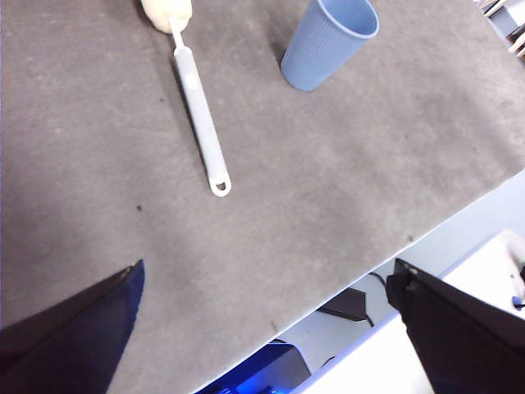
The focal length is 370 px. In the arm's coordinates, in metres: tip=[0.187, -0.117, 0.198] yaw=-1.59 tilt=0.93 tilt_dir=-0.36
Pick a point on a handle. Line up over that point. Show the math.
Handle: at (219, 180)
Where the gripper would land: (165, 341)
Error right in the image ≈ 0.029 m
Error up in the image ≈ 0.145 m
Image right, in the arm's axes = (cos(yaw), sin(yaw)) = (cos(-1.59), sin(-1.59)) = (-0.019, -1.000)
Image up, in the arm's axes = (-sin(yaw), cos(yaw)) = (1.000, -0.019)
Move = error right × image right + error up × image up = 0.029 × (-0.019, -1.000) + 0.145 × (1.000, -0.019) = (0.144, -0.032) m
New position = tip + move = (0.187, -0.117) + (0.144, -0.032) = (0.331, -0.149) m
Distance to move = √(0.144² + (-0.032)²) = 0.148 m
Lined up before moving (within 0.02 m)? 0.148 ≥ 0.02, so no
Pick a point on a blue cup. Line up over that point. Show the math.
Blue cup: at (334, 28)
Where the gripper would land: (165, 341)
Error right in the image ≈ 0.116 m
Error up in the image ≈ 0.302 m
Image right, in the arm's axes = (cos(yaw), sin(yaw)) = (cos(-1.59), sin(-1.59)) = (-0.019, -1.000)
Image up, in the arm's axes = (-sin(yaw), cos(yaw)) = (1.000, -0.019)
Move = error right × image right + error up × image up = 0.116 × (-0.019, -1.000) + 0.302 × (1.000, -0.019) = (0.300, -0.122) m
New position = tip + move = (0.187, -0.117) + (0.300, -0.122) = (0.487, -0.239) m
Distance to move = √(0.300² + (-0.122)²) = 0.324 m
Lined up before moving (within 0.02 m)? 0.324 ≥ 0.02, so no
